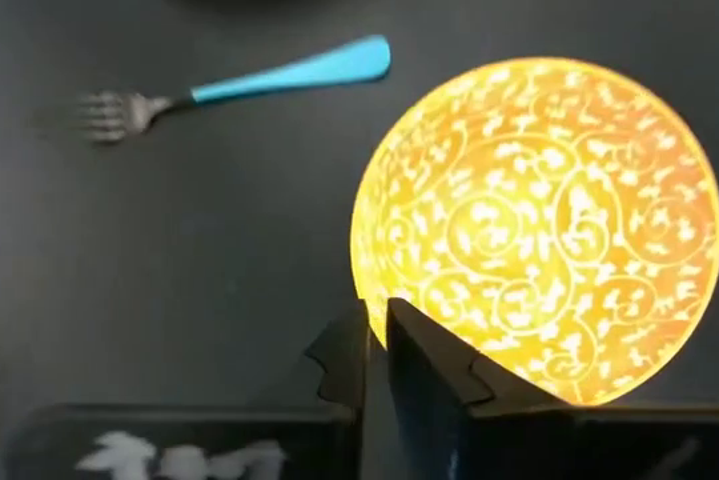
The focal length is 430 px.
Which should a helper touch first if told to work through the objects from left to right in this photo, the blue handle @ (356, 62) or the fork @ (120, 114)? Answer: The fork
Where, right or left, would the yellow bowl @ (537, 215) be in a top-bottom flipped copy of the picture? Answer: Right
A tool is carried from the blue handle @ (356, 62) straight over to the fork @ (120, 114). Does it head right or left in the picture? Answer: Left
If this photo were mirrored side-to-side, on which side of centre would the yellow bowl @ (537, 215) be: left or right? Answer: Left
